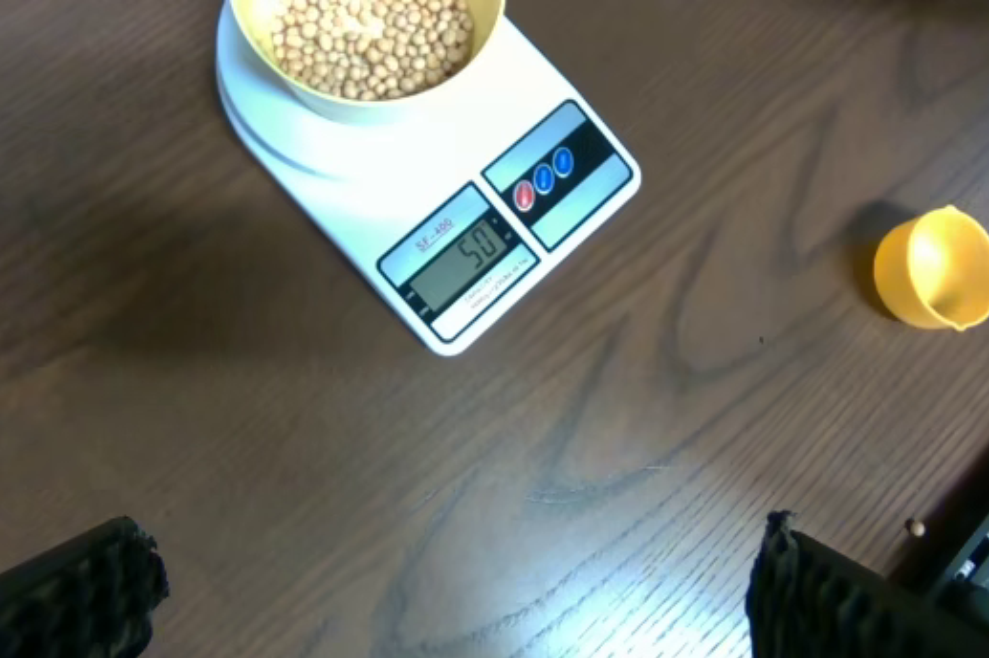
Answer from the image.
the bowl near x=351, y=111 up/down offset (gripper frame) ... up by 44 millimetres
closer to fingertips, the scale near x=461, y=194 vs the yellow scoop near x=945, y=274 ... the scale
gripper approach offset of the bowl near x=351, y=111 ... 219 millimetres
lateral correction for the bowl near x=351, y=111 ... left
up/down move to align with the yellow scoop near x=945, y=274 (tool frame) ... down by 46 millimetres
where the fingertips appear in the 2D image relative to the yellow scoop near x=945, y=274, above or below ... below
